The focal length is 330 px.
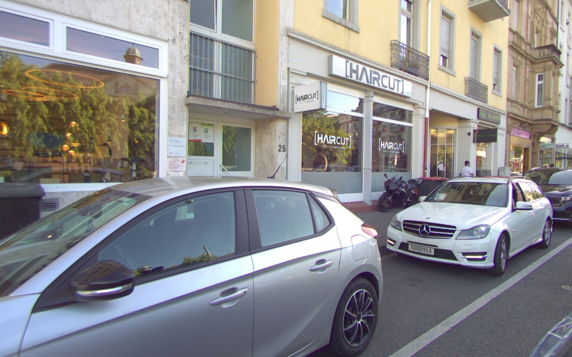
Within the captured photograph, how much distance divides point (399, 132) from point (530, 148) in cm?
1460

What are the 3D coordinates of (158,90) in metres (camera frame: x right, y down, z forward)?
(-2.33, -1.55, 6.04)

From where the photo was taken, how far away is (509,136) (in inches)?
705

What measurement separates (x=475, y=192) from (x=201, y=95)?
19.6 feet

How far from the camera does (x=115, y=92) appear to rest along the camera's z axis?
369 inches

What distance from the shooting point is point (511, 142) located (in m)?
18.1

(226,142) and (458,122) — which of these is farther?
(458,122)

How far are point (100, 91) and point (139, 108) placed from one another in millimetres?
4006

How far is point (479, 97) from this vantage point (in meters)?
14.9

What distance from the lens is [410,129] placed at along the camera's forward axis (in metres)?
12.1

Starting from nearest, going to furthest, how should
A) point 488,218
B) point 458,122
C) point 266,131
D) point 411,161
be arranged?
1. point 488,218
2. point 266,131
3. point 411,161
4. point 458,122

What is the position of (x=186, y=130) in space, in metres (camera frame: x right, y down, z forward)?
(-2.16, -1.01, 7.16)

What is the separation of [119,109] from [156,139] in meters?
3.67

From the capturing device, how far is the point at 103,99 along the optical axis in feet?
34.8

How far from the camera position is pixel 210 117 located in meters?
7.56

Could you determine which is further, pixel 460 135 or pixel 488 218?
pixel 460 135

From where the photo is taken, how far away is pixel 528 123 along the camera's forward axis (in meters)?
19.9

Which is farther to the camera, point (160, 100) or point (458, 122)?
point (458, 122)

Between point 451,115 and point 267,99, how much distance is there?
10.9m

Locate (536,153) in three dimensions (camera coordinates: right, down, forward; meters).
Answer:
(17.23, -1.65, 22.09)

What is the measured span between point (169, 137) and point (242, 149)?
2.86 m

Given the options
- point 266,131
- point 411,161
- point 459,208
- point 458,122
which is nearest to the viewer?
point 459,208

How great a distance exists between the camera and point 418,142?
1193 centimetres
